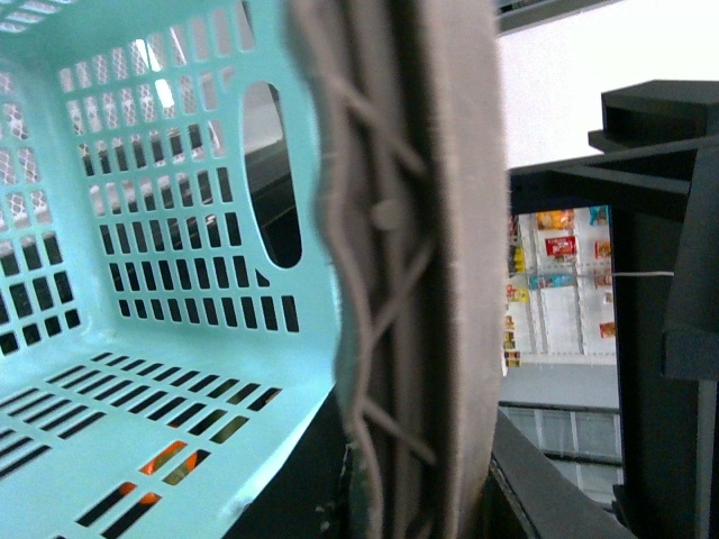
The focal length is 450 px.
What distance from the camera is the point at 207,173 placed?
0.938 feet

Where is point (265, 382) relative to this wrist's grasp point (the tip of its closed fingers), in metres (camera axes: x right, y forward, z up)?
(-0.065, 0.170, -0.045)

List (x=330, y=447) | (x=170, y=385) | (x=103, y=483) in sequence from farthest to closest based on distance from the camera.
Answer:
(x=170, y=385), (x=103, y=483), (x=330, y=447)

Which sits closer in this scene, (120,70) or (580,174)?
(120,70)

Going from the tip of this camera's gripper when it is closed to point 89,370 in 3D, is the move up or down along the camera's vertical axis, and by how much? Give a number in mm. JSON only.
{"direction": "down", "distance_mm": 46}

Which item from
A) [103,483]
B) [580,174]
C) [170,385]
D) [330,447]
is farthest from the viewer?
[580,174]

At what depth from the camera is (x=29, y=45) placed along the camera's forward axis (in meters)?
0.28

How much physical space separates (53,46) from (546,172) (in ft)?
1.81

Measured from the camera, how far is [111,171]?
12.15 inches

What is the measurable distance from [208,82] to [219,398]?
0.613 feet

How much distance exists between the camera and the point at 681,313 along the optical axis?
0.855ft

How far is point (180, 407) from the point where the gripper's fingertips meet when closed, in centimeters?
20.2

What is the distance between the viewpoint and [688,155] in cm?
53.8

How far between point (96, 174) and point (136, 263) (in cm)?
6.7

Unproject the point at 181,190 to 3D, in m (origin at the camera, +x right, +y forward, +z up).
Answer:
(-0.117, 0.294, 0.055)

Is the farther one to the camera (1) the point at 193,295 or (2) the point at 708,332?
(1) the point at 193,295

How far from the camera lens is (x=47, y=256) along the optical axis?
30.7cm

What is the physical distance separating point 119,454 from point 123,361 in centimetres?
9.9

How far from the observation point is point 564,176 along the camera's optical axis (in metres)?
0.59

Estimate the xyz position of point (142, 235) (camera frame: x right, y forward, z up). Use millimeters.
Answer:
(-155, 318, 28)

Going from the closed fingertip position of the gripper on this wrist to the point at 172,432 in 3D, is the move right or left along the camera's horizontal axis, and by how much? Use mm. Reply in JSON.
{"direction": "left", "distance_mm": 109}

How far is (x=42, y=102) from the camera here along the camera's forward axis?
0.30 meters

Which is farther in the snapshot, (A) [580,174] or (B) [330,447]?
(A) [580,174]

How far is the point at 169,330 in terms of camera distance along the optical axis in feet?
1.07

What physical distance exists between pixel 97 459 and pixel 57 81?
242mm

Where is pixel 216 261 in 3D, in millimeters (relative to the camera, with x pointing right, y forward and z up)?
(-96, 302, 9)

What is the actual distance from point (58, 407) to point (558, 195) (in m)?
0.60
